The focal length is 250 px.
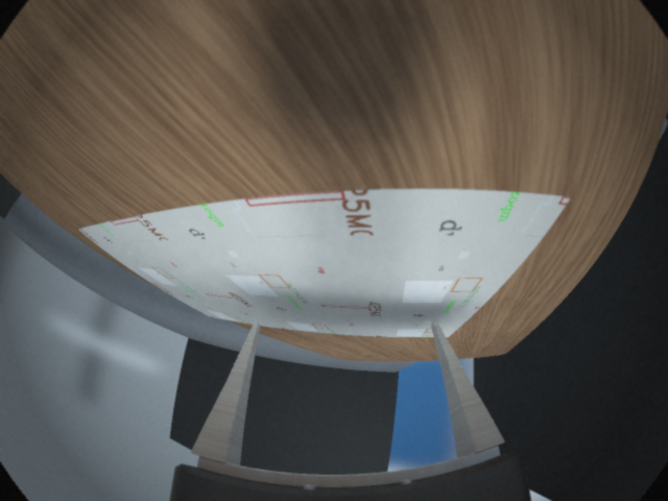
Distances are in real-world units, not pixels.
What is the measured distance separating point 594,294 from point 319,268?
1.718 ft

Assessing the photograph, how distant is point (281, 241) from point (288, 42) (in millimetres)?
76

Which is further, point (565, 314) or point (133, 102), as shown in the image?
point (565, 314)

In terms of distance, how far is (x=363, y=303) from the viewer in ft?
0.508

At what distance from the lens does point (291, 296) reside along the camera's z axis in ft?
0.531

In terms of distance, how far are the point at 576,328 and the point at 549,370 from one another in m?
0.133

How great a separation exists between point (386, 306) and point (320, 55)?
14.5 centimetres

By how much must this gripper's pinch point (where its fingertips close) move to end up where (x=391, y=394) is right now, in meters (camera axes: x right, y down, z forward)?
(0.216, 0.510, 0.682)

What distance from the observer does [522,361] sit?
0.492 meters

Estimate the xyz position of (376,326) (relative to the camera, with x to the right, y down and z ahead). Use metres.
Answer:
(0.037, 0.066, 0.206)

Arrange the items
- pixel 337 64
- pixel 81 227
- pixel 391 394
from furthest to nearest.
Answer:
1. pixel 391 394
2. pixel 81 227
3. pixel 337 64

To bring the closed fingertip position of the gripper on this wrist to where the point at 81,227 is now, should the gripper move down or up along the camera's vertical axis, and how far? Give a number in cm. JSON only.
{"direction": "up", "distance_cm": 6.3}

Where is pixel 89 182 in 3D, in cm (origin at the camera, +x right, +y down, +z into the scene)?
(-11.9, -3.3, 7.4)

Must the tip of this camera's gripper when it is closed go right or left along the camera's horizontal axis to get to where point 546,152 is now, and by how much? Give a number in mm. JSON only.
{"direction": "right", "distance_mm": 48}

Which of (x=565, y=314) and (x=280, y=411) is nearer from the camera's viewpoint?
(x=565, y=314)

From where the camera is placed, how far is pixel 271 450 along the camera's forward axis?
74.2 cm

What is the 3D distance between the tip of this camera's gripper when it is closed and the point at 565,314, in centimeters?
54.8

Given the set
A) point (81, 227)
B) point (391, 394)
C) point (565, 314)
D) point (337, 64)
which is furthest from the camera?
point (391, 394)

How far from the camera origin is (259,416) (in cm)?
82.4

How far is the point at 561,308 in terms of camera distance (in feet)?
1.217

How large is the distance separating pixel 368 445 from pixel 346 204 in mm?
1001

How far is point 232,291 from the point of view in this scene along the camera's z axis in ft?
0.569

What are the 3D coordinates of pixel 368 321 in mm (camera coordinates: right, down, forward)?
(29, 59, 195)

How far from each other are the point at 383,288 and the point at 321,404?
0.917 m

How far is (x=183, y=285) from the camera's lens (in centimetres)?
18.6

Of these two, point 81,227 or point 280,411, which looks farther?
point 280,411

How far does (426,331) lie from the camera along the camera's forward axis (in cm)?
21.0
